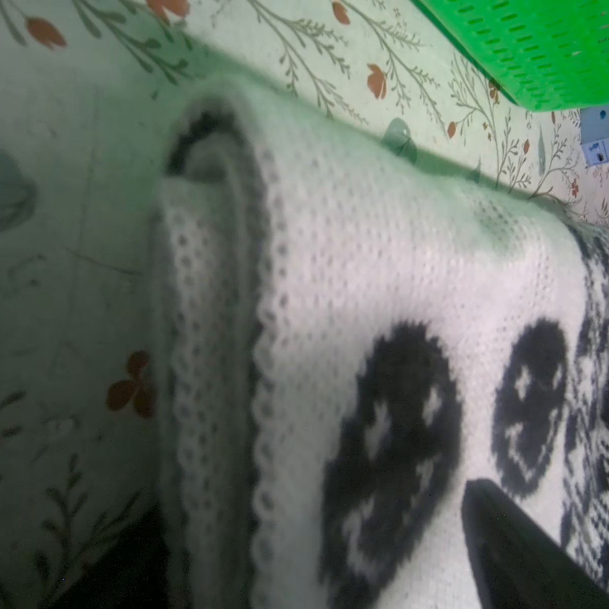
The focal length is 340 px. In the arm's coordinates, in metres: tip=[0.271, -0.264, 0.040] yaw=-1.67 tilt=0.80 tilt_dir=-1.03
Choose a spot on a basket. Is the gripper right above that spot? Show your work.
Basket: at (568, 54)
Going straight down, the gripper lands at: (329, 497)
Gap right in the image ≈ 0.107 m
Gap up in the image ≈ 0.145 m
Image right, in the arm's axes = (cos(yaw), sin(yaw)) = (cos(-1.67), sin(-1.67)) = (-0.099, -0.995)
Image up, in the arm's axes = (-sin(yaw), cos(yaw)) = (0.995, -0.099)
Move = gap right * image right + gap up * image up = 0.107 * (-0.099, -0.995) + 0.145 * (0.995, -0.099) = (0.134, -0.121) m
New position = tip + move = (0.271, -0.264) + (0.134, -0.121) = (0.405, -0.385) m
Distance to move = sqrt(0.134^2 + (-0.121)^2) = 0.181 m
Lined up (within 0.02 m)? 0.181 >= 0.02, so no
